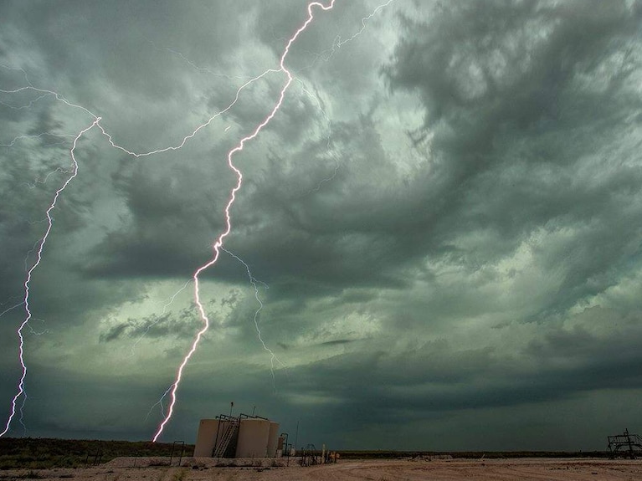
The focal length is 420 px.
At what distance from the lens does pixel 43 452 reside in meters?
49.8

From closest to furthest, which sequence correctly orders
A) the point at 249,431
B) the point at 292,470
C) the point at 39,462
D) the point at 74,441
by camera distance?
the point at 292,470
the point at 39,462
the point at 249,431
the point at 74,441

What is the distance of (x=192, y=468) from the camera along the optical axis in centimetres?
2964

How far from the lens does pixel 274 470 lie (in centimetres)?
3010

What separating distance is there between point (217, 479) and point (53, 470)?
12.7 metres

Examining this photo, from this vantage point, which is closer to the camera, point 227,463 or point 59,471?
point 59,471

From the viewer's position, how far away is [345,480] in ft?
74.4

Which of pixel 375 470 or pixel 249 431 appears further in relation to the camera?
pixel 249 431

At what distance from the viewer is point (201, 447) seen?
138ft

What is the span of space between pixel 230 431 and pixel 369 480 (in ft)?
79.8

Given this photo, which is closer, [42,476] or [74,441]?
[42,476]

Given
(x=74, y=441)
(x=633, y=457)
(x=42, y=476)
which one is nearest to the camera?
(x=42, y=476)

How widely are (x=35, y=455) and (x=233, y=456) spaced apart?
2106cm

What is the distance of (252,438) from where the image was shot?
140 ft

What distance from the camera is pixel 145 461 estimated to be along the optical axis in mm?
37136

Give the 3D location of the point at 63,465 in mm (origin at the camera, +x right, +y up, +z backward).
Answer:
(-19642, -17403, -32350)

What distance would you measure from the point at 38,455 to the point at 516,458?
6828 centimetres

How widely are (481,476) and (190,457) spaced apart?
27610 millimetres

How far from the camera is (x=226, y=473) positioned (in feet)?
85.5

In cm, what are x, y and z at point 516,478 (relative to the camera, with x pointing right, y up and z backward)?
(1115, -1374, -2376)

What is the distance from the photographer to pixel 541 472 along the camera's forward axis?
28779mm

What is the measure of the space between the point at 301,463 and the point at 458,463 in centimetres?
1757

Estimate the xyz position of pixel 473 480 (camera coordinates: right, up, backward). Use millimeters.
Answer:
(8144, -12983, -22253)
